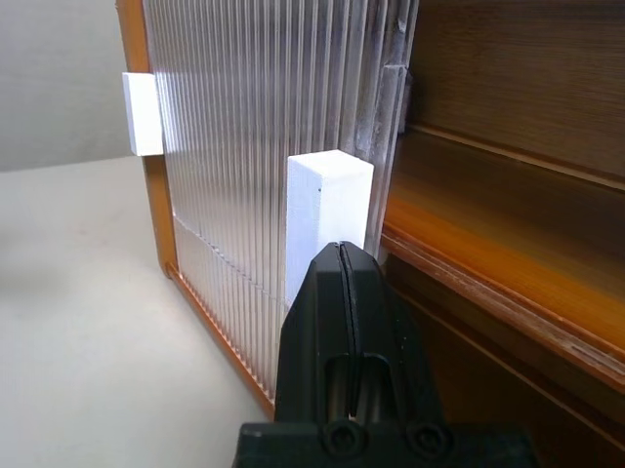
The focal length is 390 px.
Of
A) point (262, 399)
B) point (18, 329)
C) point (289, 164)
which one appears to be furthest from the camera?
point (18, 329)

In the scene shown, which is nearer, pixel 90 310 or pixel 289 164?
pixel 289 164

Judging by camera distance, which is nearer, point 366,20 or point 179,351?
point 366,20

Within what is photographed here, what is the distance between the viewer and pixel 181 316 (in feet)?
1.027

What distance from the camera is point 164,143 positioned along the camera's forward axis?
25.1cm

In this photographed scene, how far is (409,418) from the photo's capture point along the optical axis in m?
0.062

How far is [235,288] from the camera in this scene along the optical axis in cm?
21.2

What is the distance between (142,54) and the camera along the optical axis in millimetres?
237

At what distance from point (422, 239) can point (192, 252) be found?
0.156m

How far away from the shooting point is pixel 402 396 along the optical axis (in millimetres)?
64

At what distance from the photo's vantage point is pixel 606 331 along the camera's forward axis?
120 mm

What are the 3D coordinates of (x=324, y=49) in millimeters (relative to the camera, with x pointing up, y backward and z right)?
(54, -113, 5)

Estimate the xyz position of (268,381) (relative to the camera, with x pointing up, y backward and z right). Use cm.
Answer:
(-8.0, -20.8, -2.1)

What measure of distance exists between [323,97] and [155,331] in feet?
0.815

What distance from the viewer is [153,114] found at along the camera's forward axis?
24.3 centimetres

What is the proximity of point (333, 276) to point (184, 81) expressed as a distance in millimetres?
161

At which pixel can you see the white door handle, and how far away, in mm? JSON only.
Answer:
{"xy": [327, 219], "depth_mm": 104}

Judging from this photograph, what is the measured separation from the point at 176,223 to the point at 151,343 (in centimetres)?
9.4
